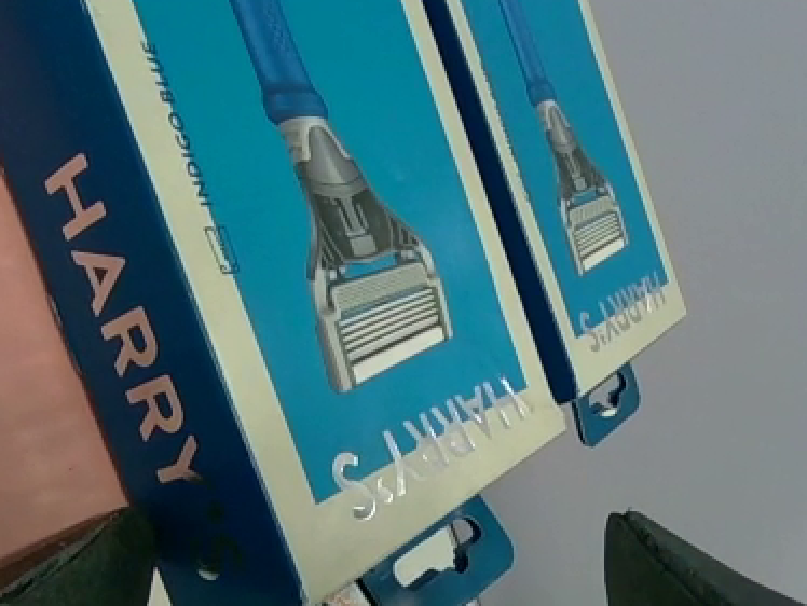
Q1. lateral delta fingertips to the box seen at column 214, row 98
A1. For the box seen at column 214, row 98: 3.0 centimetres left.

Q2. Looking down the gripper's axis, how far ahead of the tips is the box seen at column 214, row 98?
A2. 5.6 centimetres in the pointing direction.

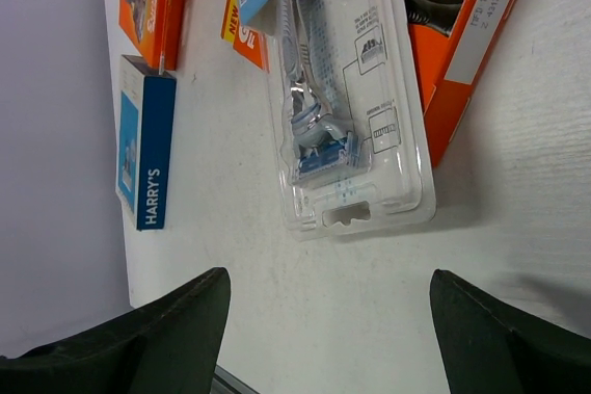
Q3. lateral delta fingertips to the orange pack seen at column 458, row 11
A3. For the orange pack seen at column 458, row 11: 4.6 centimetres right.

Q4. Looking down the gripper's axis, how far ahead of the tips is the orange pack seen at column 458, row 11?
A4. 6.0 centimetres in the pointing direction.

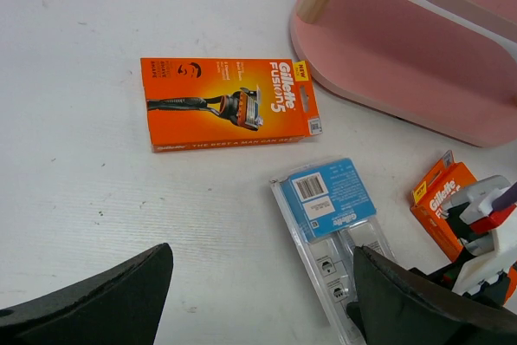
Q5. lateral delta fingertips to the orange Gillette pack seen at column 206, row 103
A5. For the orange Gillette pack seen at column 206, row 103: 7.3 centimetres left.

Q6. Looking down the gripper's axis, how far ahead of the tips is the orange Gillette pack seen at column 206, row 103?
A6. 24.2 centimetres in the pointing direction.

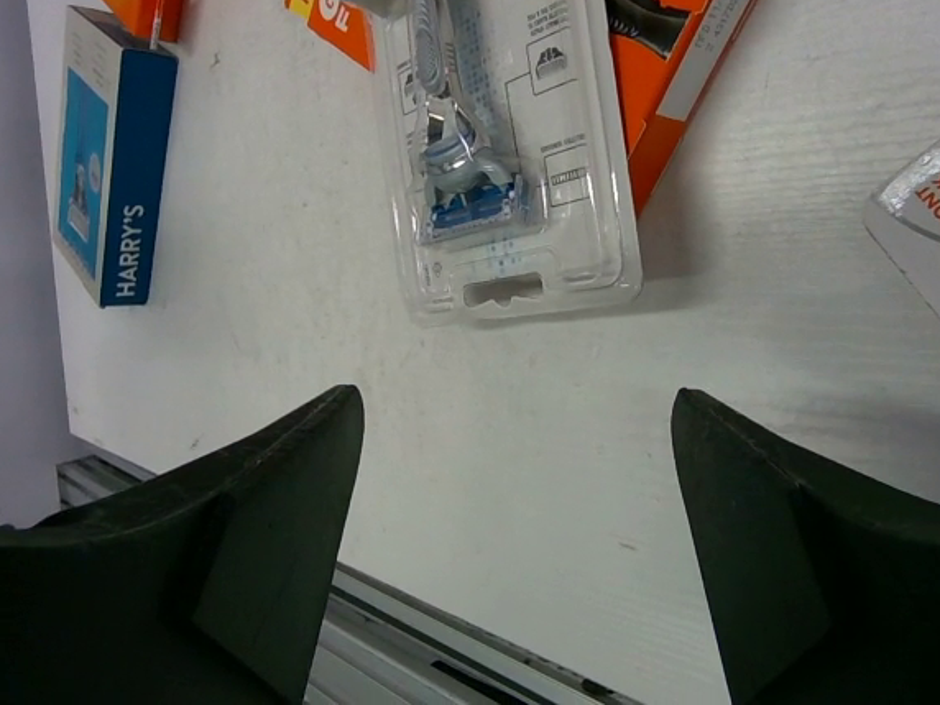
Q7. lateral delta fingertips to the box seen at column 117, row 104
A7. For the box seen at column 117, row 104: 25.5 centimetres left.

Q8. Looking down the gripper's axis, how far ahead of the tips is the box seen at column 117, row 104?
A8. 28.5 centimetres in the pointing direction.

